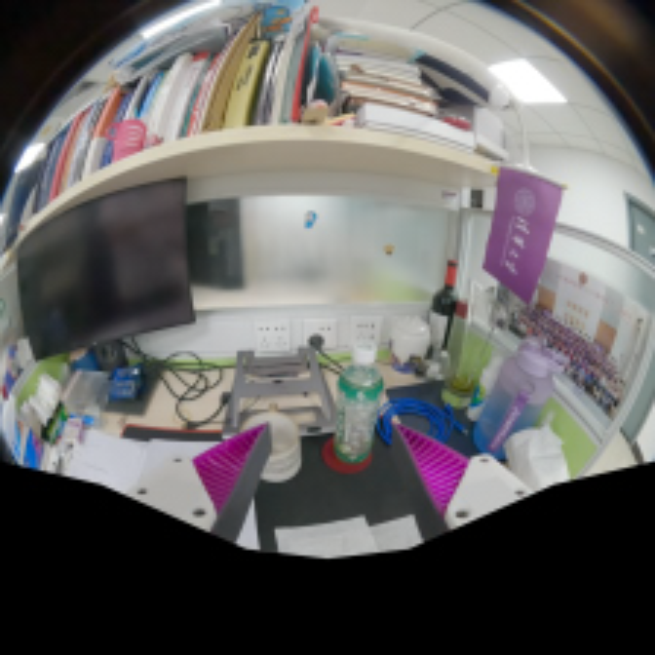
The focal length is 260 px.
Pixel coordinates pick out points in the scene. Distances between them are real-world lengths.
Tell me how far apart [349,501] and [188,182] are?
0.690 metres

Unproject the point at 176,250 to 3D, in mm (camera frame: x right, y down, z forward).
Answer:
(-312, -158, 444)

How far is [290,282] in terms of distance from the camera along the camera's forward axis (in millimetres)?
612

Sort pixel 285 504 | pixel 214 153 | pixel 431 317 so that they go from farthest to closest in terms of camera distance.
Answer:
1. pixel 431 317
2. pixel 285 504
3. pixel 214 153

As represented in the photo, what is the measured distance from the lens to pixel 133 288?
42.5 centimetres

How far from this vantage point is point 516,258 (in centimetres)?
31.8

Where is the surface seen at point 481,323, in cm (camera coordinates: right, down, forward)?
(33.2, -0.8, 48.6)

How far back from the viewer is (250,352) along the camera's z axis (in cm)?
56.6

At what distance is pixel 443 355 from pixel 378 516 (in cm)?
38.8

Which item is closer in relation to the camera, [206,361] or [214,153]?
[214,153]

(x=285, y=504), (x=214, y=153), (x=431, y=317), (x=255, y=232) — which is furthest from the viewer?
(x=431, y=317)

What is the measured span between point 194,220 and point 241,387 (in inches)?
15.40

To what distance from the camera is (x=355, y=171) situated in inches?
18.80

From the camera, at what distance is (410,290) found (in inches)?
26.58

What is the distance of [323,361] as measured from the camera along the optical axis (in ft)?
2.162

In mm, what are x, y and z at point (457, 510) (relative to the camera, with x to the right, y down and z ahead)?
(44, 62, 60)

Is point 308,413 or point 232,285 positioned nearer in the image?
point 308,413

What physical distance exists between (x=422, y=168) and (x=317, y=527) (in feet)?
2.016

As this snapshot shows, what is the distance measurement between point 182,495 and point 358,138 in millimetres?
368

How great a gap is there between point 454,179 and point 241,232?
487 mm

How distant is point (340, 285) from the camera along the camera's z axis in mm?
636

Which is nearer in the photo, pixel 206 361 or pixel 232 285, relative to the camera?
pixel 232 285

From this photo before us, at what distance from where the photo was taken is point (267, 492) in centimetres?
33.6
